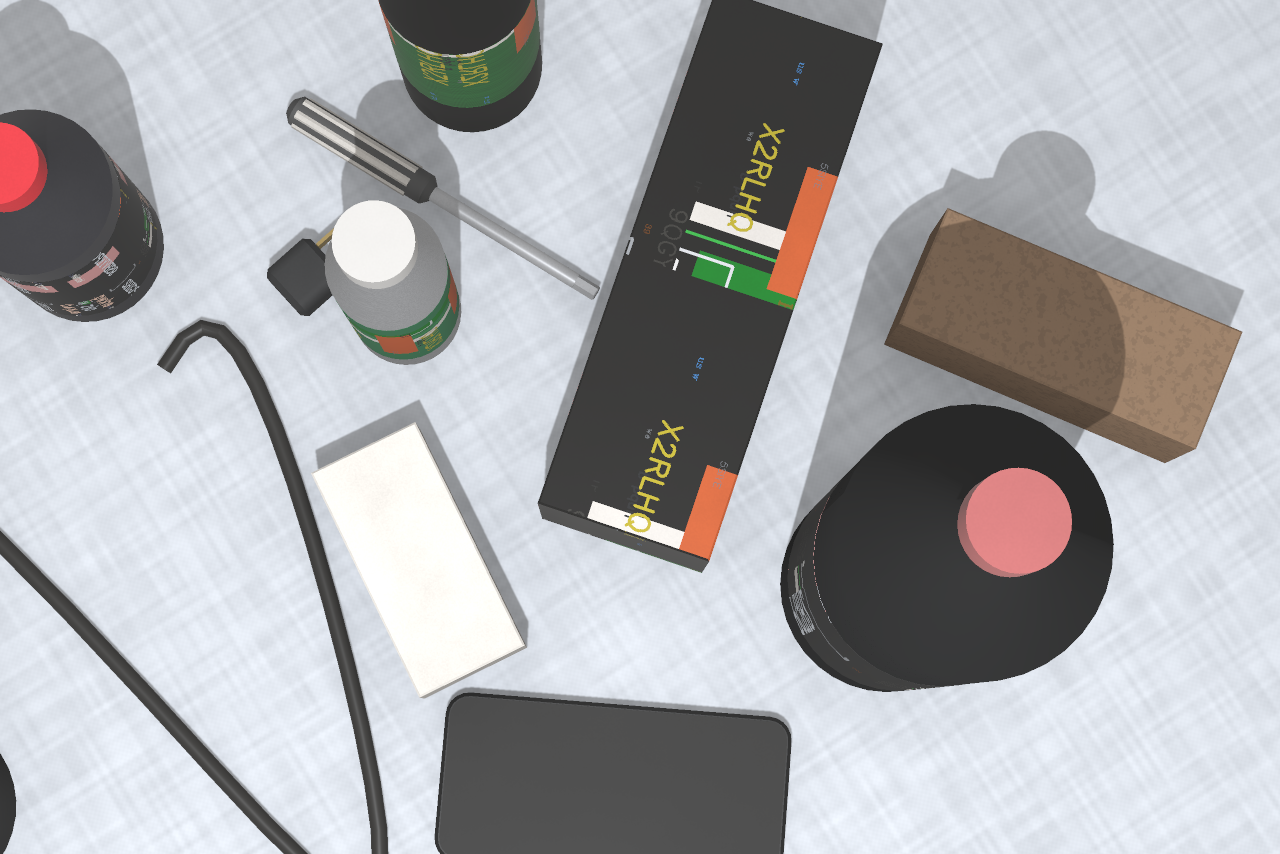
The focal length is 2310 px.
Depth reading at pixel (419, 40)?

The range from the camera to pixel (419, 40) is 86.0 centimeters.

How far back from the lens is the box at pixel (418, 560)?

Looking through the camera, the box at pixel (418, 560) is about 93.0 centimeters away.

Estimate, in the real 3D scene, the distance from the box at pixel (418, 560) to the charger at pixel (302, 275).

Taking depth into account, the box at pixel (418, 560) and the charger at pixel (302, 275) are 12.9 centimeters apart.

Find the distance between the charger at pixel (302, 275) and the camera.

The range from the camera to the charger at pixel (302, 275) is 95.6 centimeters.

